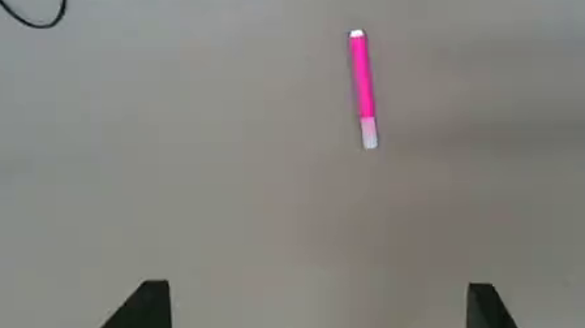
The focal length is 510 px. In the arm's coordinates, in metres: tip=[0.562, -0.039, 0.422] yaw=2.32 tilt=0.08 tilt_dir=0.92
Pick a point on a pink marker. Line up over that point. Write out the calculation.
Pink marker: pixel (362, 74)
Spot straight below the gripper: (342, 94)
Offset right in the image: about 0.023 m
Offset up in the image: about 0.023 m
Image right, in the arm's axes = (cos(yaw), sin(yaw)) = (cos(2.32), sin(2.32)) = (-0.681, 0.732)
Image up, in the arm's axes = (-sin(yaw), cos(yaw)) = (-0.732, -0.681)
Move = offset right * image right + offset up * image up = 0.023 * (-0.681, 0.732) + 0.023 * (-0.732, -0.681) = (-0.032, 0.001) m
Goal = tip + move = (0.562, -0.039) + (-0.032, 0.001) = (0.530, -0.038) m
Distance to move = sqrt((-0.032)^2 + 0.001^2) = 0.032 m
Lined up before the move (within 0.02 m)? 0.032 >= 0.02, so no
